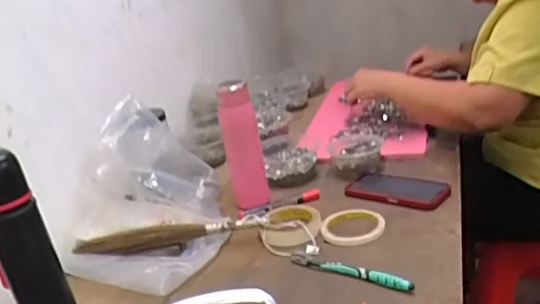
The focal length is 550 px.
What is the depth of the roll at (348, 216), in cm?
86.0
